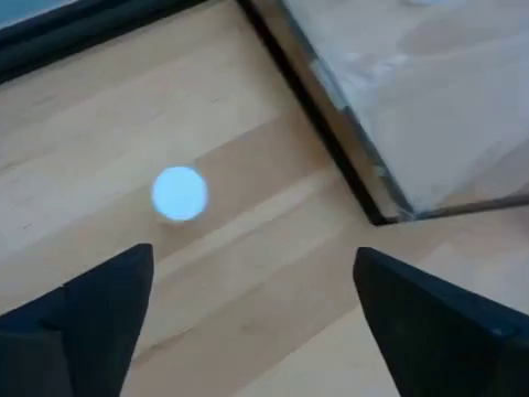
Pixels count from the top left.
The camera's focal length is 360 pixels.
find the forward offset of the small white-capped bottle from the fingertips along the gripper's axis
(Unit: centimetres) Digits only.
Answer: 6.7
Is the small white-capped bottle located on the left relative to the gripper in this image?
Answer: yes
